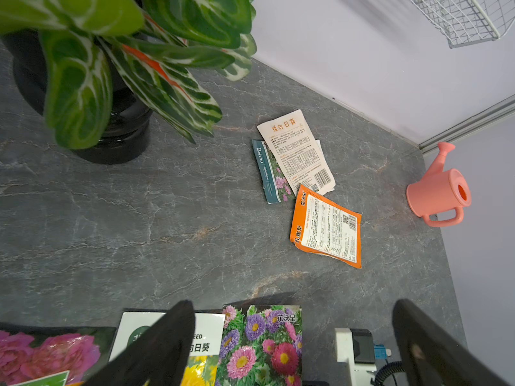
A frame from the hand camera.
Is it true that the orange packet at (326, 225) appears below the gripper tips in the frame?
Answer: No.
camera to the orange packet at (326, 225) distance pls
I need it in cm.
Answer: 42.6 cm.
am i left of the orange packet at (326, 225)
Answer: Yes.
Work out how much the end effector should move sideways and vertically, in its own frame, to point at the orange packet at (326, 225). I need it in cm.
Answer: Right 7.3 cm, down 16.3 cm.
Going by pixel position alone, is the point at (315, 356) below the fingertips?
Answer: Yes.
